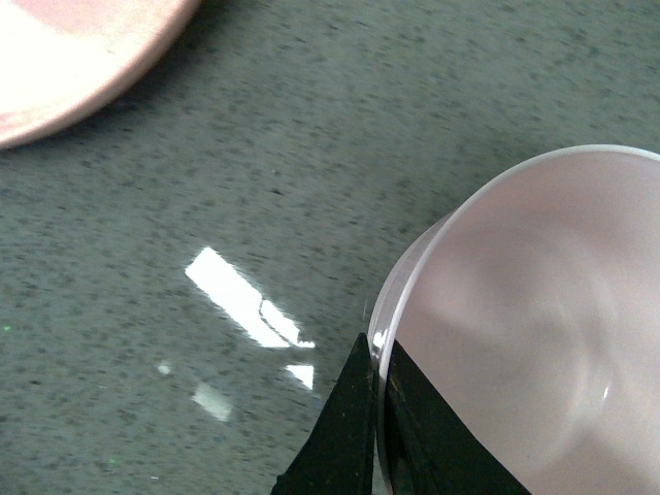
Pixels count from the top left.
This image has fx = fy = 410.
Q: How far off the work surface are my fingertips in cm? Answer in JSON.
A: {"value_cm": 5.5}
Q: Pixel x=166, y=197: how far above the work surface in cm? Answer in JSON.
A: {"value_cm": 0.0}
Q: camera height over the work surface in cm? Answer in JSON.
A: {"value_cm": 15.7}
